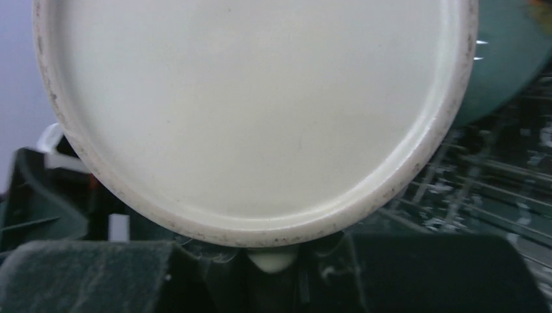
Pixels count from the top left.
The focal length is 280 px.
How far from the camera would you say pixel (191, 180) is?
2.8 in
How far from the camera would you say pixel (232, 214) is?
2.8 in
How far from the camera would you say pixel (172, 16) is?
2.7 in
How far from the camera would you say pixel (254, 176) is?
2.8 in
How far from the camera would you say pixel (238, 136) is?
2.8 in
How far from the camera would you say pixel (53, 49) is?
2.8 in
